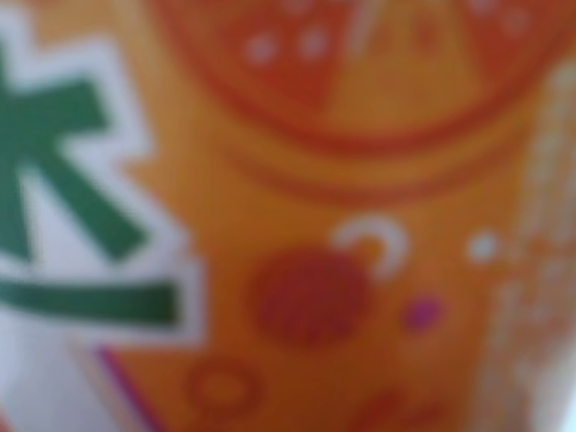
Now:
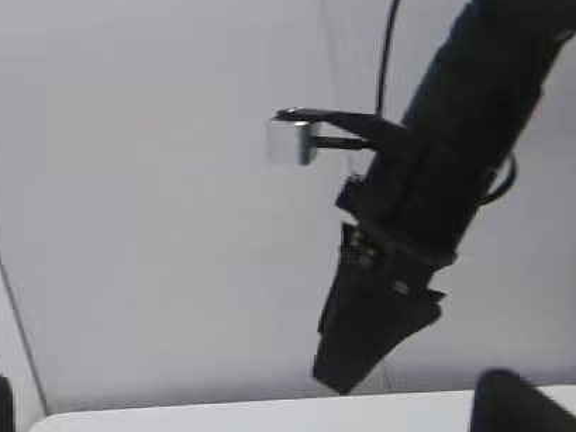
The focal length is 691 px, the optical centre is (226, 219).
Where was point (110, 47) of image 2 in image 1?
out of view
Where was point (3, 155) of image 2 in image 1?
out of view
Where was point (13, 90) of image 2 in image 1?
out of view
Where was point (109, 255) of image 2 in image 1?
out of view
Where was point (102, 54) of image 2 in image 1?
out of view
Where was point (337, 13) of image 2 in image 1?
out of view
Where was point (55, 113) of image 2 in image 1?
out of view
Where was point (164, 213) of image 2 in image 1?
out of view
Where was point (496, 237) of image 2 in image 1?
out of view
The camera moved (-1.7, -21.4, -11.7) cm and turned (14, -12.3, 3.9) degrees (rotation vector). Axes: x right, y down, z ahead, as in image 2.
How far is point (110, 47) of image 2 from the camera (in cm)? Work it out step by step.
Same point in image 1: out of view, so can't triangulate
Depth ≈ 66.2 cm
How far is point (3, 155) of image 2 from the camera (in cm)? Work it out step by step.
Same point in image 1: out of view, so can't triangulate
Depth ≈ 72.5 cm
